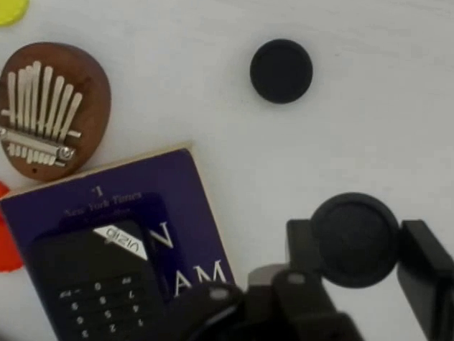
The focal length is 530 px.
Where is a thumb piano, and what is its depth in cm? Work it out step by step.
Pixel: (89, 93)
Endpoints: (49, 181), (57, 43)
Size in pixels = √((57 − 49)² + (181 − 43)²) = 138 px
True size ≈ 6.8 cm
Depth = focal length × true size / size in pixels = 530 × 6.8 / 138 = 26.1 cm
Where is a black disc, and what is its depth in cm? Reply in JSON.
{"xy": [354, 235], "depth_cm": 16.9}
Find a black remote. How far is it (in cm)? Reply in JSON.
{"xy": [110, 301], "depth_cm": 24.5}
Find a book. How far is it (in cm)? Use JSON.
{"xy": [190, 216], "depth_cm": 25.6}
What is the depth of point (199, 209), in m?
0.255
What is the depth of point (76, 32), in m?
0.265
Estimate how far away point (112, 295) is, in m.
0.244
